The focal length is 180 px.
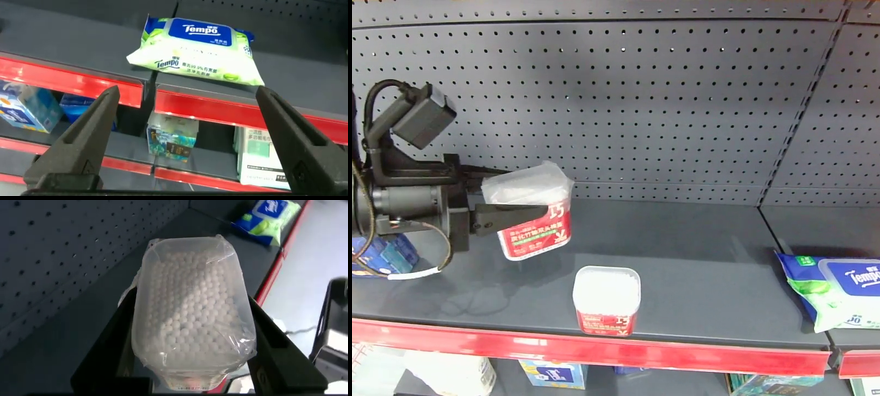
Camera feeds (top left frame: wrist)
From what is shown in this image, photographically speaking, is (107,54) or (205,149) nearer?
(107,54)

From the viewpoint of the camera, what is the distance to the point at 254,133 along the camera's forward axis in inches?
22.51

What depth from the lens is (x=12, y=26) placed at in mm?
325

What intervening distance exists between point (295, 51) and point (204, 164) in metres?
0.43

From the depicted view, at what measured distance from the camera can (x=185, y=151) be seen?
1.733 ft

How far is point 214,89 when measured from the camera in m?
0.28

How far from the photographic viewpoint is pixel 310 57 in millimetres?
356

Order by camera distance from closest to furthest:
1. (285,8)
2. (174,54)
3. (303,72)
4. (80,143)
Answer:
(80,143)
(174,54)
(303,72)
(285,8)

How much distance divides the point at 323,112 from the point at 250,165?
0.33 m

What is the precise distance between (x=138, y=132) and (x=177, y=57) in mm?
474

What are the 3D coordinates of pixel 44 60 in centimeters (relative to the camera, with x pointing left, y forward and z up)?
(20.6, 28.1, 5.9)

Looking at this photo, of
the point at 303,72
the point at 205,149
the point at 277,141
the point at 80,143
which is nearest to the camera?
the point at 80,143

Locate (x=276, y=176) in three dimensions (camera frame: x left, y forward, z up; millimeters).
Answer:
(-317, 539, -242)

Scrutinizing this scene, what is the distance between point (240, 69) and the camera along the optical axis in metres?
0.25

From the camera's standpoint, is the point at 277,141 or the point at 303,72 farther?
the point at 303,72

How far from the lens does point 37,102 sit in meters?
0.55

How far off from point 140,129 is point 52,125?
0.32 meters

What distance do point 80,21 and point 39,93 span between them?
331 mm

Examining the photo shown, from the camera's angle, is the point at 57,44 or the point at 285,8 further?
the point at 285,8

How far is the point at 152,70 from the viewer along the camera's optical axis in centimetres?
29.1

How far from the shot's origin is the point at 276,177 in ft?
1.77

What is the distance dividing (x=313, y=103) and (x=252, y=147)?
31.5 cm

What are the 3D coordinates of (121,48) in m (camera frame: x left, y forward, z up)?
(0.092, 0.317, 0.088)
